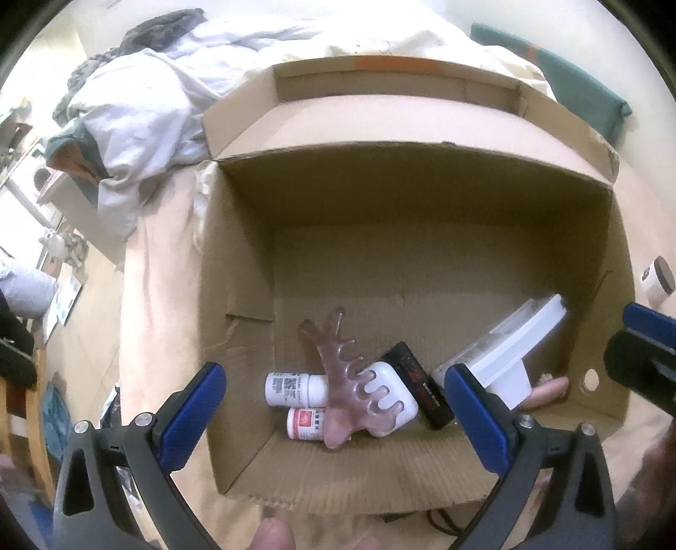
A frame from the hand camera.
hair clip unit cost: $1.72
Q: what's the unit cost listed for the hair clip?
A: $1.72
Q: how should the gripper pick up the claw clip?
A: Gently, without bending the prongs
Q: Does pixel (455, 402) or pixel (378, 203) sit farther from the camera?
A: Pixel (378, 203), by depth.
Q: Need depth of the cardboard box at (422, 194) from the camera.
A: About 163 mm.
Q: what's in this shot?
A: An open cardboard box on a bed-like surface holds a pinkish claw hair clip, small white bottles and a few other small items, with blue-padded gripper fingers in front.
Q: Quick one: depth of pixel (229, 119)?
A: 137 mm.
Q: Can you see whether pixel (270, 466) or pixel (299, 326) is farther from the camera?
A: The farther one is pixel (299, 326).
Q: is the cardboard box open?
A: Yes, it's open
